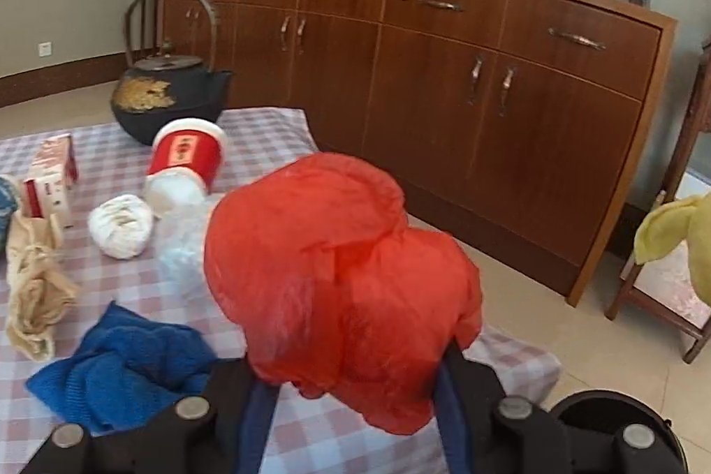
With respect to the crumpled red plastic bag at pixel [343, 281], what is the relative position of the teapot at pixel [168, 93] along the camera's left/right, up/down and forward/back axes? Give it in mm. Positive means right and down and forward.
[-198, -152, 331]
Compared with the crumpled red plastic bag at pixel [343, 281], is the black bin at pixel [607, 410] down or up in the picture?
down
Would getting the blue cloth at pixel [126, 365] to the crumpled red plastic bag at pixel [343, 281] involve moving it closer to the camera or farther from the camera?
closer
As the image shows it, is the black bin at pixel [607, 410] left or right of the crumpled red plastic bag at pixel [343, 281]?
right
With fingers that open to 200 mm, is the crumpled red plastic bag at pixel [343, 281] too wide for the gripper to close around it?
nope
